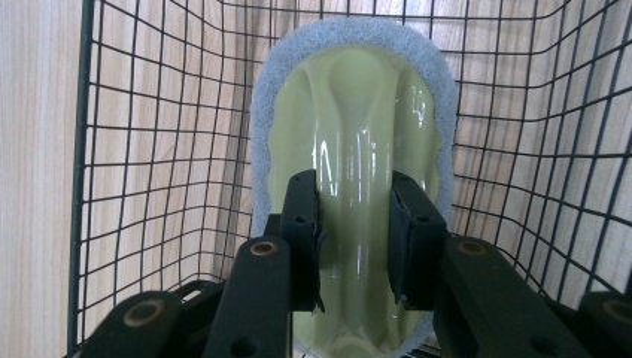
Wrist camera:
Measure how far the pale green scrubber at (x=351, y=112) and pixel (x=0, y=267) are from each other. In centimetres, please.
roughly 31.7cm
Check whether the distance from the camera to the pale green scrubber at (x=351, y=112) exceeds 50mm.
yes
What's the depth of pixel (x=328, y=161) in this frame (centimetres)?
roughly 8.8cm
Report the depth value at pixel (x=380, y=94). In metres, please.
roughly 0.085m
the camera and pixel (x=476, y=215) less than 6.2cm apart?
no
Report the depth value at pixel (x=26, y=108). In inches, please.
roughly 8.9in
